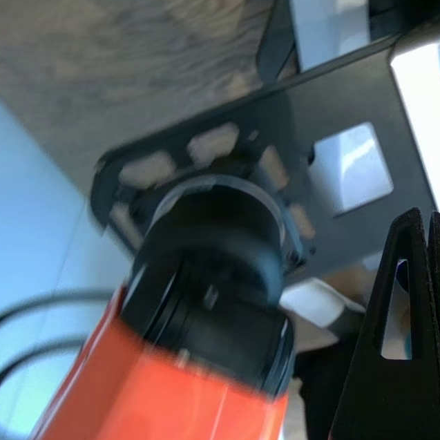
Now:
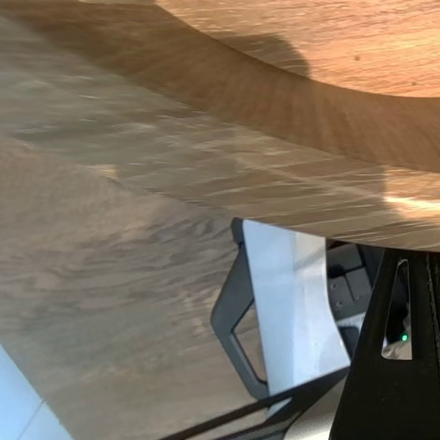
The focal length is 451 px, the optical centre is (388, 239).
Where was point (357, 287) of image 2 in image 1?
[389, 26]
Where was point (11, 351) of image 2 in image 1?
[45, 149]
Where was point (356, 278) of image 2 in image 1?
[387, 18]
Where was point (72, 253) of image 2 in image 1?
[86, 37]
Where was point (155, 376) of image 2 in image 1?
hidden
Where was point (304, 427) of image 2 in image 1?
[407, 39]
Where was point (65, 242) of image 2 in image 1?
[76, 23]
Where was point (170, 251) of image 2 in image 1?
[186, 31]
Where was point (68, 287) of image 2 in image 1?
[89, 76]
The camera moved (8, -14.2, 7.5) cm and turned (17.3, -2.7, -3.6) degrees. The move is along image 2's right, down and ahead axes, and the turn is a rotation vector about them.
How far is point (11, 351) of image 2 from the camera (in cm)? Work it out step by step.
Match in image 1: (45, 149)
Lens distortion: too large to triangulate
Depth ≈ 76.2 cm
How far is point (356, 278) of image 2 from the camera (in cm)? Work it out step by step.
Match in image 1: (387, 18)
Lens distortion: small
Without the rotation = (387, 18) rotated by (-17.3, 2.7, 3.6) degrees = (416, 170)
Parallax in y = 170 − 278 = -108 px
Pixels from centre = 170 − 239 = -69 px
Depth = (focal length × move down − pixels from centre × move ahead) ÷ parallax = (451 × (-14.2) − (-69) × 7.5) ÷ (-108) = (-6404.2 − (-517.5)) ÷ (-108) = -5886.7 ÷ (-108) = 54.5 cm
